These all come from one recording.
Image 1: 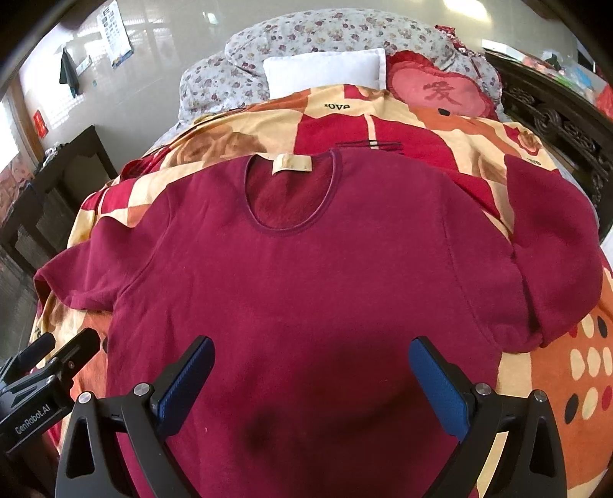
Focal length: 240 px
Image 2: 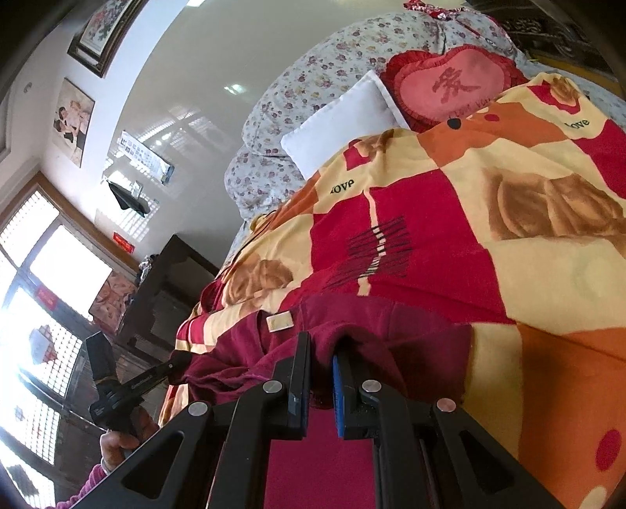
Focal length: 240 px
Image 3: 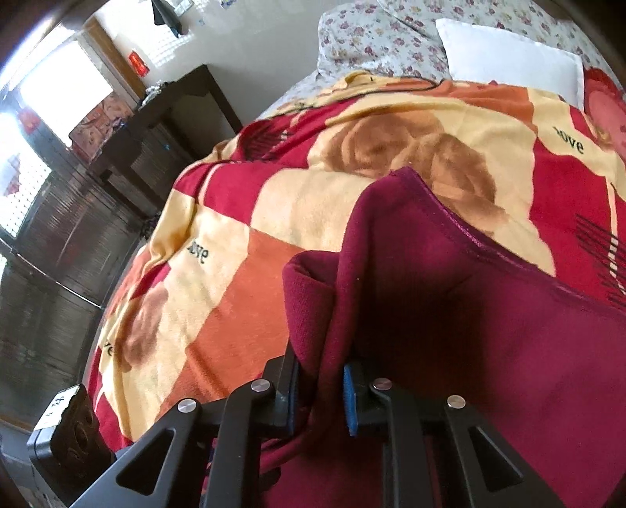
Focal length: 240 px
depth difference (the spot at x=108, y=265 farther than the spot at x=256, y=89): 555 millimeters.
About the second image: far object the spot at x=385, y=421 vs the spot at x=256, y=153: The spot at x=256, y=153.
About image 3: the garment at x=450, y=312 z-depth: 106 millimeters.
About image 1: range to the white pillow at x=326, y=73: 546 millimeters.
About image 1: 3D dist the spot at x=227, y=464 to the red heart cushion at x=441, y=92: 945 millimeters.
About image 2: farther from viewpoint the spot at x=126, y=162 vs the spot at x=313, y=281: The spot at x=126, y=162.
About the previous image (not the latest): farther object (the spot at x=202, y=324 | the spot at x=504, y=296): The spot at x=202, y=324.
